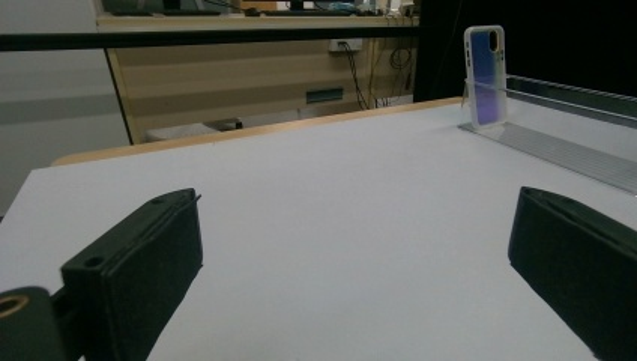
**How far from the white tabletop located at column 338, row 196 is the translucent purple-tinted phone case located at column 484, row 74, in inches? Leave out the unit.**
13.0

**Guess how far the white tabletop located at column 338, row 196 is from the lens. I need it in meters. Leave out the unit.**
0.324

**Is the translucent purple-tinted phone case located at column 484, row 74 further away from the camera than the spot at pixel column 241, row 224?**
yep

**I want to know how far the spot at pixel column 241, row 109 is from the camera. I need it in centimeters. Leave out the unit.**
152.5

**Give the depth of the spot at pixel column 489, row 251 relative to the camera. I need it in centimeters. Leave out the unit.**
25.0

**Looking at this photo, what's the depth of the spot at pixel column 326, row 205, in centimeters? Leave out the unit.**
30.9

